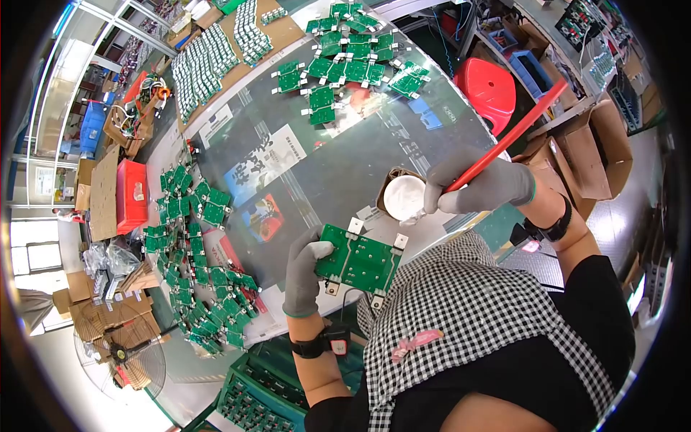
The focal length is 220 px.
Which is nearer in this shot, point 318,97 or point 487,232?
point 318,97

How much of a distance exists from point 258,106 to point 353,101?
310 millimetres

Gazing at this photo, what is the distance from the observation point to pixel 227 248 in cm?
65.3

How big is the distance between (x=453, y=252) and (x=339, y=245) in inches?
10.21

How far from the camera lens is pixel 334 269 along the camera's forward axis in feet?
0.976

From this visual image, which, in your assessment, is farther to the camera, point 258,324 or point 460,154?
point 258,324

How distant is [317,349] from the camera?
11.79 inches

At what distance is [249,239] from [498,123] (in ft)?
3.865

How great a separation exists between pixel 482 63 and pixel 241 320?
1469 millimetres

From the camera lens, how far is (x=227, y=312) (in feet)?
2.048

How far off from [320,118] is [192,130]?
53.7 centimetres

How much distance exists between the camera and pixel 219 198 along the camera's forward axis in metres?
0.627

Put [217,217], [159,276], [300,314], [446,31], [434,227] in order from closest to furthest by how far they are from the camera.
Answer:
[300,314] → [434,227] → [217,217] → [159,276] → [446,31]

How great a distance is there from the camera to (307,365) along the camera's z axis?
295 millimetres

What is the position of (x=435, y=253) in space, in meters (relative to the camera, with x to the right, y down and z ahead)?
(0.196, 0.097, 0.426)

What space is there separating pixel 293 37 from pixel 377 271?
77.2 cm

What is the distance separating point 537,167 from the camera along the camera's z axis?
78.7cm

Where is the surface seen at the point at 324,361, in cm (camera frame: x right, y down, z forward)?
(-2.8, 25.4, 30.1)

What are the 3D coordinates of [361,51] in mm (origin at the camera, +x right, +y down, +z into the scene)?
(57, -453, 530)

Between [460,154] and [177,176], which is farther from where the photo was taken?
[177,176]

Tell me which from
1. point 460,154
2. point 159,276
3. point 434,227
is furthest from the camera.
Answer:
point 159,276

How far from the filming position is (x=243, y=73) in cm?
62.9

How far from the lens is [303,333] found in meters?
0.301
